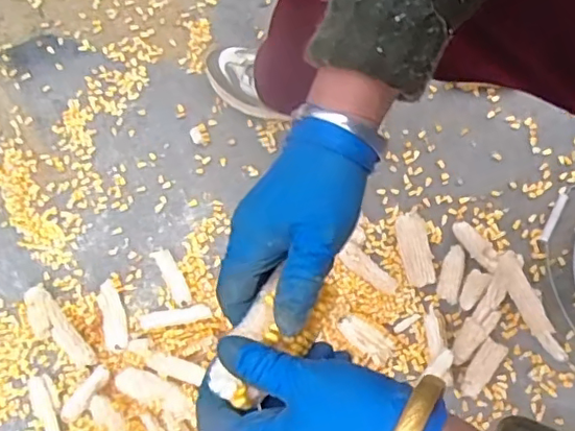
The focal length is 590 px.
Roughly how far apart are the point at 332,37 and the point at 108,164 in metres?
0.69

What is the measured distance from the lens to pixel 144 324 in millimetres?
865

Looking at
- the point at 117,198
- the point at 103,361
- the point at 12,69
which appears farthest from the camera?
the point at 12,69

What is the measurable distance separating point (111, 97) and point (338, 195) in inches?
29.41

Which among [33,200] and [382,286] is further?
[33,200]

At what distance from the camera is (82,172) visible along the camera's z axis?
0.96 metres

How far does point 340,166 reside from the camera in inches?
12.55

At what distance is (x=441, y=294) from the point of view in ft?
2.59

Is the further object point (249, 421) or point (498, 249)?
point (498, 249)

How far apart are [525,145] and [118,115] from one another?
62.1cm

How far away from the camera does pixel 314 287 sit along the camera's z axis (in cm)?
32.4

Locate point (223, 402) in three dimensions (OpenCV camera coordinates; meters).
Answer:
(-0.032, 0.102, 0.334)

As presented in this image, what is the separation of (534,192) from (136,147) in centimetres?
59.9

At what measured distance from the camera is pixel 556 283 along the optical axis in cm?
75.9

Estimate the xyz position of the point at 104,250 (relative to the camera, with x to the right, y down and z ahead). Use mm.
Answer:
(-252, 52, 921)

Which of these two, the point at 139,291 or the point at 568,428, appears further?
the point at 139,291

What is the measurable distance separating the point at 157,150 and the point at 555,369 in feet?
2.16

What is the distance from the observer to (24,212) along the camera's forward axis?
964 millimetres

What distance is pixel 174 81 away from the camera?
97.1 cm

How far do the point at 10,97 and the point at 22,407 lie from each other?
1.550 feet

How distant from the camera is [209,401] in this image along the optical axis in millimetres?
336

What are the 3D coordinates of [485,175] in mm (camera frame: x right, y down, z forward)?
(291, -58, 826)

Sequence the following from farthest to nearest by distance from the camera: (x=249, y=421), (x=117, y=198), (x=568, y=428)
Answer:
(x=117, y=198), (x=568, y=428), (x=249, y=421)
